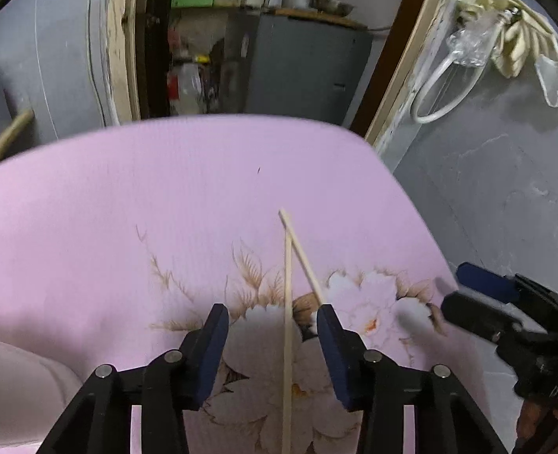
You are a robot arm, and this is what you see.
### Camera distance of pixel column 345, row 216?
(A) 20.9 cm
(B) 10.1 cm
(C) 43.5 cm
A

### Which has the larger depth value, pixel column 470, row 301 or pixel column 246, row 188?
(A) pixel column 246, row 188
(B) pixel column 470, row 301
A

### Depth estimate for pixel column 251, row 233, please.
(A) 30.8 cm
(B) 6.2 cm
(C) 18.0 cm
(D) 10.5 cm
C

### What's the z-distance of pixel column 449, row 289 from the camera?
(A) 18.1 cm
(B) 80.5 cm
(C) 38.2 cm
A

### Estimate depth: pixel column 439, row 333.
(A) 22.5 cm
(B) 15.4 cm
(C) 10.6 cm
B

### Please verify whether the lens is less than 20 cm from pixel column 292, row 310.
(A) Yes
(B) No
A

